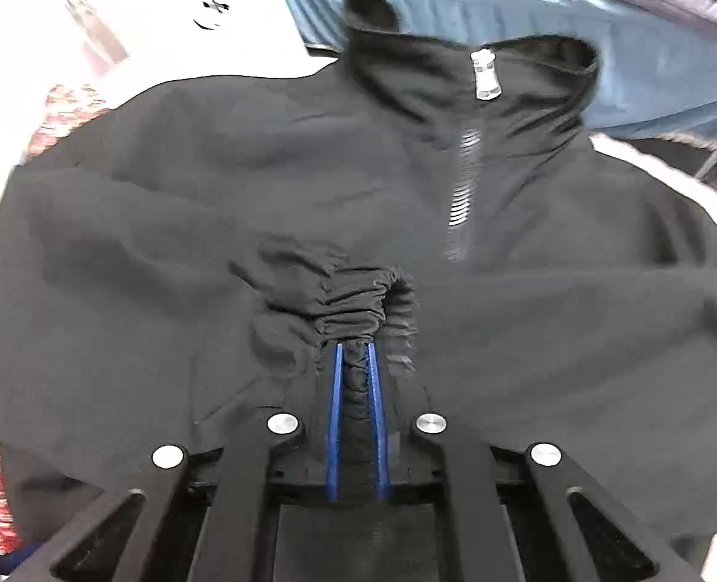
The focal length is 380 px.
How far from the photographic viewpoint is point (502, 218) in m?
0.21

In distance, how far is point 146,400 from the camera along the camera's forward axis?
150 mm

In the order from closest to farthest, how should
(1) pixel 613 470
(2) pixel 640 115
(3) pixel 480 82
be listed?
(1) pixel 613 470, (3) pixel 480 82, (2) pixel 640 115

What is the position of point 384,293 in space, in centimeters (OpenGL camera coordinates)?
(1.1, -0.1, -15.3)

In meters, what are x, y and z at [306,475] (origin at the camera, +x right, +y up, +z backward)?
(-0.010, -0.036, -0.065)

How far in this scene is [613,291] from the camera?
165 mm

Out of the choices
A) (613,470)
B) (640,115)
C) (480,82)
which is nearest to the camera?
(613,470)

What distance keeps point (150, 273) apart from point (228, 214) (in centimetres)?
6.8

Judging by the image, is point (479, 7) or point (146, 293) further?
point (479, 7)

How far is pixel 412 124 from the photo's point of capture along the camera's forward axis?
0.24m

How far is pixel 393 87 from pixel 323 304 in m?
0.17

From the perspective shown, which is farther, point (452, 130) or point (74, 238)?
point (452, 130)

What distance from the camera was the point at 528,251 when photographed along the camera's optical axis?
0.20 metres

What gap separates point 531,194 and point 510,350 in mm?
108

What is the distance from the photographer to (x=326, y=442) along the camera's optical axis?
0.07m

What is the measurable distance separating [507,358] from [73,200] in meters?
0.26

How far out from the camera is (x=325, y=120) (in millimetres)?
244

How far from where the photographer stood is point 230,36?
72.7cm

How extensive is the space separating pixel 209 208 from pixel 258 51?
85.5 centimetres

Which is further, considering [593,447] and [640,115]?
[640,115]

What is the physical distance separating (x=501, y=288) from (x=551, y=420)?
73mm

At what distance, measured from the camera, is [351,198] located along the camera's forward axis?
231mm

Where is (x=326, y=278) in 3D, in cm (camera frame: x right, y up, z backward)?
(-1.4, 0.6, -16.8)
